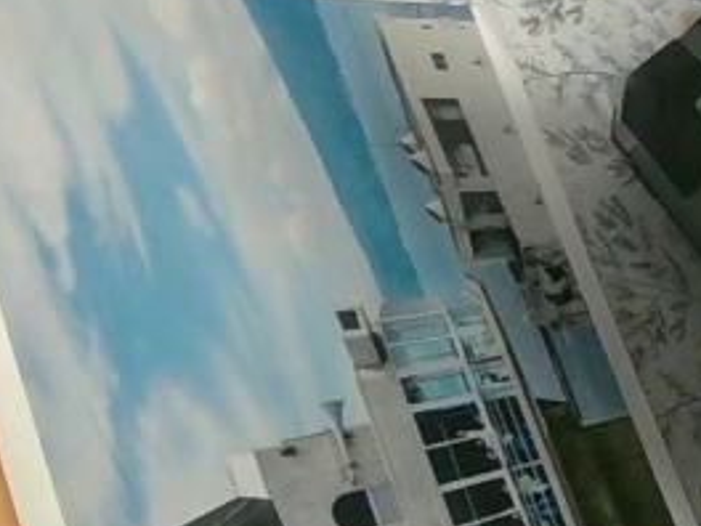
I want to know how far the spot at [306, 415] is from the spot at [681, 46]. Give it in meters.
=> Straight line: 0.201m.
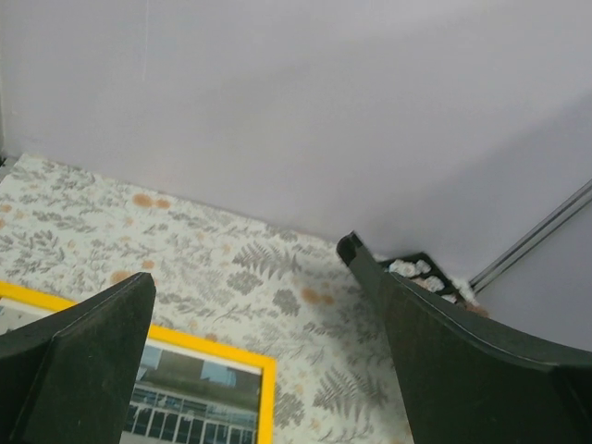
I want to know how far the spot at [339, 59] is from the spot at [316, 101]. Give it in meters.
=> Straight line: 0.081m.
